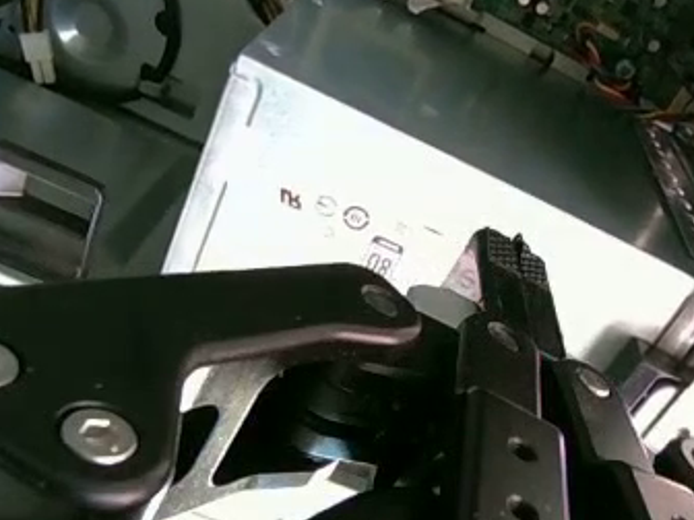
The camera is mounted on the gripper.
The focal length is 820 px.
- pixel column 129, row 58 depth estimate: 36.0 cm.
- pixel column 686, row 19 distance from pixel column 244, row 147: 19.0 cm.
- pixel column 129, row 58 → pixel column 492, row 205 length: 21.1 cm.
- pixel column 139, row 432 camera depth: 7.5 cm.
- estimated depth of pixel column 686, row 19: 30.3 cm.
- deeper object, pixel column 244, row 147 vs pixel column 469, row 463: Pixel column 244, row 147.
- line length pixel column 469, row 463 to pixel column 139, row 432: 3.3 cm.
